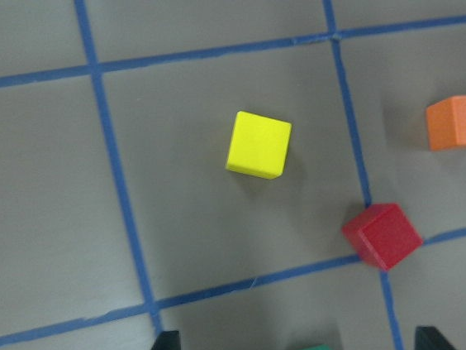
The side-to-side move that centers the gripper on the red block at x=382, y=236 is 0.10m right.
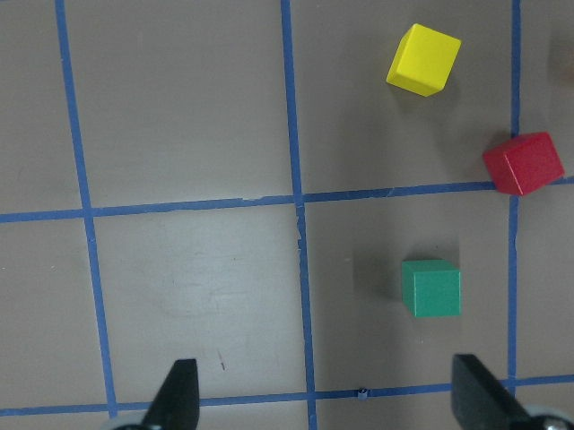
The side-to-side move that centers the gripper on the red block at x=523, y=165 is 0.22m right.
